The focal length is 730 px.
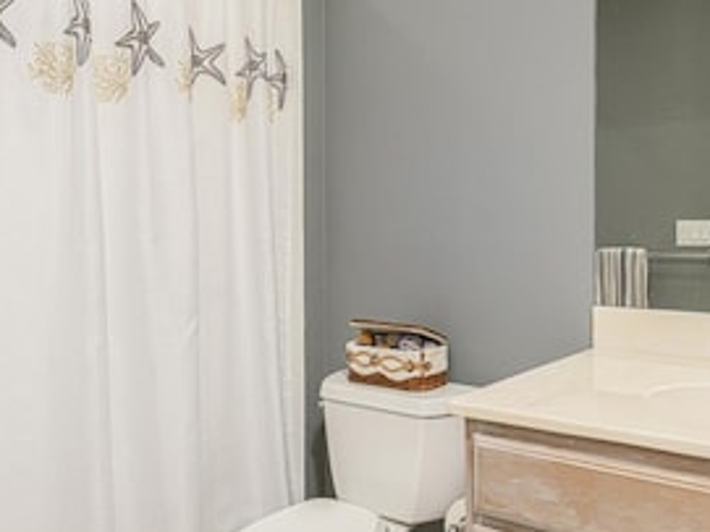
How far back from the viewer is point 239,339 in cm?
211

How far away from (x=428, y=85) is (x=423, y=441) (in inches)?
38.0

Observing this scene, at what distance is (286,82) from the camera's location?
224 centimetres

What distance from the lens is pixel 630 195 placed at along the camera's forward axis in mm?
1656

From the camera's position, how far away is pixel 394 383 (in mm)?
1929

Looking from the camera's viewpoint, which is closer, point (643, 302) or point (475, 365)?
point (643, 302)

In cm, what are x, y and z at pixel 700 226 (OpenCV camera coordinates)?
(79, -9, 156)

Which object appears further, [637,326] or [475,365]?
[475,365]

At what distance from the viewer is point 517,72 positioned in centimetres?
183

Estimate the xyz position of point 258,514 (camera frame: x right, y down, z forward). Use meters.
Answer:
(-0.25, 0.68, 2.17)

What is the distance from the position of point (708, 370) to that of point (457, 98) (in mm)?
963

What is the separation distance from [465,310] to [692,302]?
635 millimetres

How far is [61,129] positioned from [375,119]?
2.77 ft

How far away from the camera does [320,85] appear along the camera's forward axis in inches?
91.1

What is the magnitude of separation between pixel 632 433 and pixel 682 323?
0.61 m

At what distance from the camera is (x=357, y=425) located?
197 cm

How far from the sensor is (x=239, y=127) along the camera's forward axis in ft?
6.85

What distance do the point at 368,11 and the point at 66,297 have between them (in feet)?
3.76

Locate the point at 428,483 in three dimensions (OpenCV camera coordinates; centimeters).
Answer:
(20, 54, 187)

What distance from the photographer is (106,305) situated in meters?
1.85

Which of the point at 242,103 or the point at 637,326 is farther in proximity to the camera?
the point at 242,103
